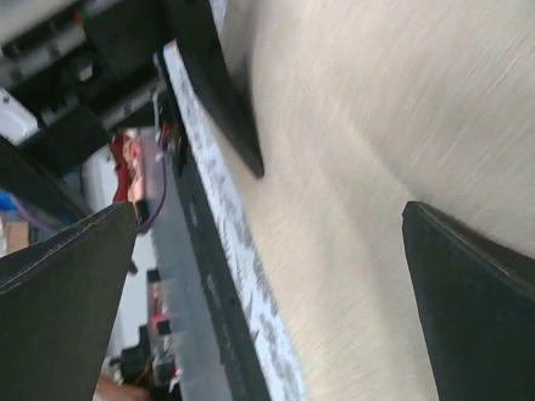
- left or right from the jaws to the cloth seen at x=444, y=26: right
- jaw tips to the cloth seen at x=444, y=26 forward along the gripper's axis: 3.4 centimetres
